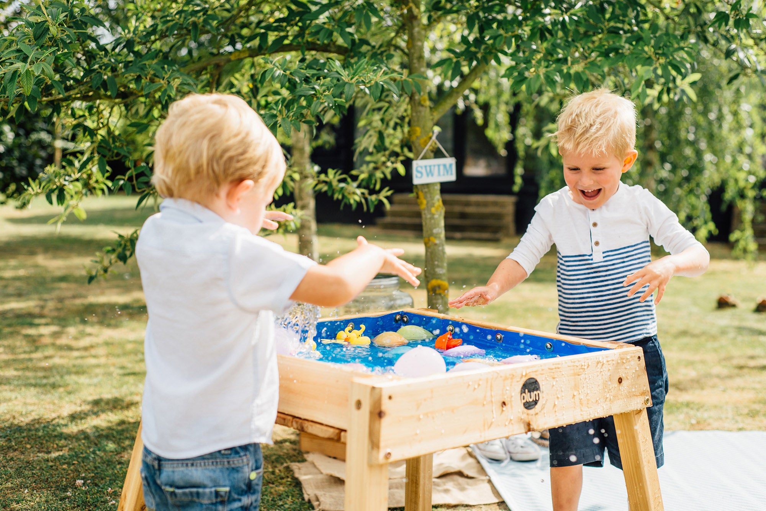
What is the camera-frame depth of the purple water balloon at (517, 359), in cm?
183.0
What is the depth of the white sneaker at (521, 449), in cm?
319.7
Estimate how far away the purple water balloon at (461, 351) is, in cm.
195.3
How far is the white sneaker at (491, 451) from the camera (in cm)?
317.8
